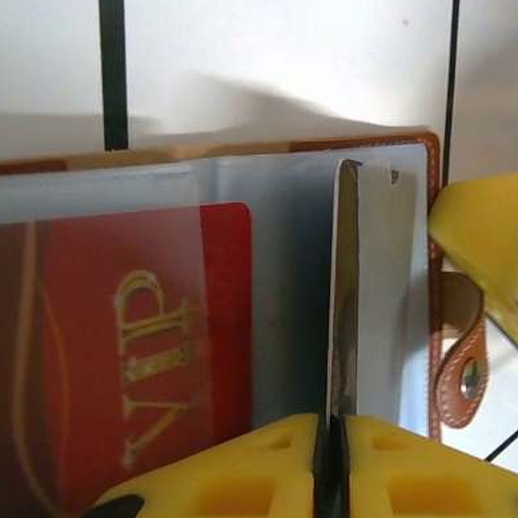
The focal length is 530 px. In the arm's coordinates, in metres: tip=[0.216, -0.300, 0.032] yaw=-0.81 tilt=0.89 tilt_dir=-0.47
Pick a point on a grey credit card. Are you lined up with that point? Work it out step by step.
Grey credit card: pixel (341, 285)
Going straight down, the gripper lands at: (266, 407)
Error right in the image ≈ 0.010 m
Error up in the image ≈ 0.025 m
Image right, in the arm's axes = (cos(yaw), sin(yaw)) = (cos(-0.81), sin(-0.81)) = (0.689, -0.724)
Image up, in the arm's axes = (-sin(yaw), cos(yaw)) = (0.724, 0.689)
Move = error right × image right + error up × image up = 0.010 × (0.689, -0.724) + 0.025 × (0.724, 0.689) = (0.025, 0.010) m
Goal = tip + move = (0.216, -0.300) + (0.025, 0.010) = (0.241, -0.290) m
Length of the move = √(0.025² + 0.010²) = 0.027 m
Lined up (within 0.02 m)? 0.027 ≥ 0.02, so no
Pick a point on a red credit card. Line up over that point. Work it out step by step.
Red credit card: pixel (103, 325)
Going straight down, the gripper lands at: (266, 407)
Error right in the image ≈ -0.032 m
Error up in the image ≈ 0.026 m
Image right, in the arm's axes = (cos(yaw), sin(yaw)) = (cos(-0.81), sin(-0.81)) = (0.689, -0.724)
Image up, in the arm's axes = (-sin(yaw), cos(yaw)) = (0.724, 0.689)
Move = error right × image right + error up × image up = -0.032 × (0.689, -0.724) + 0.026 × (0.724, 0.689) = (-0.003, 0.041) m
Goal = tip + move = (0.216, -0.300) + (-0.003, 0.041) = (0.213, -0.259) m
Length of the move = √((-0.003)² + 0.041²) = 0.041 m
Lined up already (within 0.02 m)? 0.041 ≥ 0.02, so no
